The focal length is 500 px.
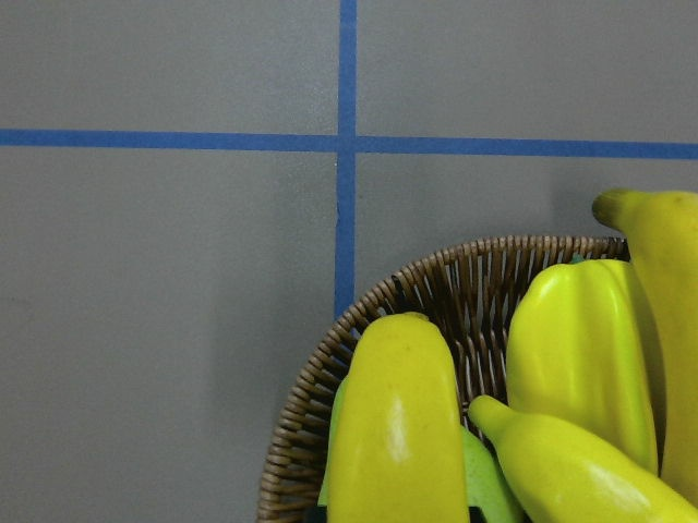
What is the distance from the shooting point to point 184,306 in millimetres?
252

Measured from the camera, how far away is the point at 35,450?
23.1 centimetres

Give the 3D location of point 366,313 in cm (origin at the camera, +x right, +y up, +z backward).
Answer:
(0.7, -2.3, -21.2)

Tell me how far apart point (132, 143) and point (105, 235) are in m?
0.054

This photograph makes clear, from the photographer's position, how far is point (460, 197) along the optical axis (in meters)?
0.272

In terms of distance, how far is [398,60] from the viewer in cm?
29.4

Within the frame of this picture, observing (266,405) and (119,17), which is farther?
(119,17)

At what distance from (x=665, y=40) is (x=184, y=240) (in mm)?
307

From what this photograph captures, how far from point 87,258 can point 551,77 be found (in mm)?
276

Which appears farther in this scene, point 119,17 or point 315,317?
point 119,17

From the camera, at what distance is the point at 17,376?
0.788 ft

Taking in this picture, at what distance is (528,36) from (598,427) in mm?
232

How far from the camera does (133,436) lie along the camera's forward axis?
0.770 ft

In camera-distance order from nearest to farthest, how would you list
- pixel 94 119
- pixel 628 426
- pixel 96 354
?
pixel 628 426 → pixel 96 354 → pixel 94 119

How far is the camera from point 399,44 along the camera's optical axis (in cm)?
29.7

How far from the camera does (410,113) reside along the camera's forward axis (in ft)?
0.934

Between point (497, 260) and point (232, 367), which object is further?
point (232, 367)

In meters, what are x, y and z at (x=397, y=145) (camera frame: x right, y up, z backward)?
(0.027, 0.064, -0.279)

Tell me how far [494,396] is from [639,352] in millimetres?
74

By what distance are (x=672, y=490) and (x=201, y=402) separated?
0.190m

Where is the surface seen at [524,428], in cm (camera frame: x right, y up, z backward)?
(5.9, -5.7, -17.0)

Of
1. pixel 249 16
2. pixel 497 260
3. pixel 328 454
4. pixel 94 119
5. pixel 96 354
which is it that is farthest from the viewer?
pixel 249 16

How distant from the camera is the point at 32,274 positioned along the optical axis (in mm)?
254
